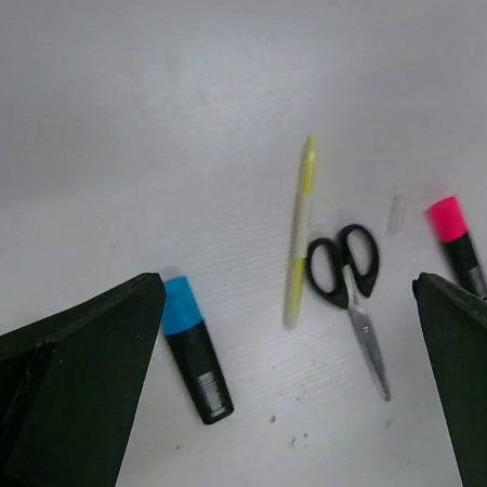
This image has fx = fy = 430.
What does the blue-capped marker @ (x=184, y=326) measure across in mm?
Approx. 25 millimetres.
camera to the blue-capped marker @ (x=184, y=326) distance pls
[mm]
Approx. 276 millimetres.
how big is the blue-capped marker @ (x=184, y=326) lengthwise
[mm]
Approx. 105 millimetres.
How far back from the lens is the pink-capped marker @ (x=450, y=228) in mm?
Approx. 363 millimetres.
